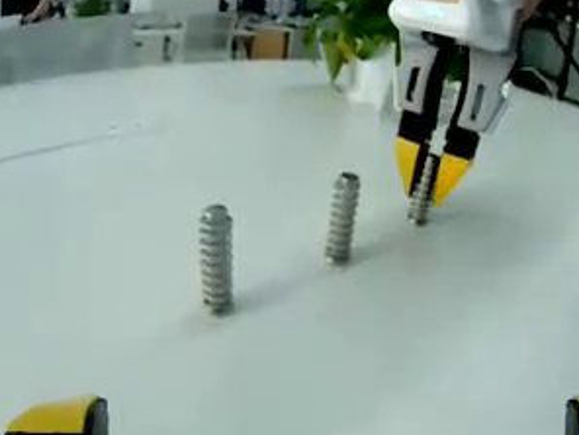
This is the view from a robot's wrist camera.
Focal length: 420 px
- Does the spot at pixel [531, 300] sit beyond the 20 in mark from the camera?
- no
- Does the spot at pixel [578, 130] appear deeper in the image than the spot at pixel [61, 310]?
- yes
- Taking 6 in as the threshold, is the spot at pixel [267, 216] beyond it from the camera?
- yes
- What distance is the spot at pixel [390, 167] from the camera at? Tell me briefly.
- Looks like 17.4 in.
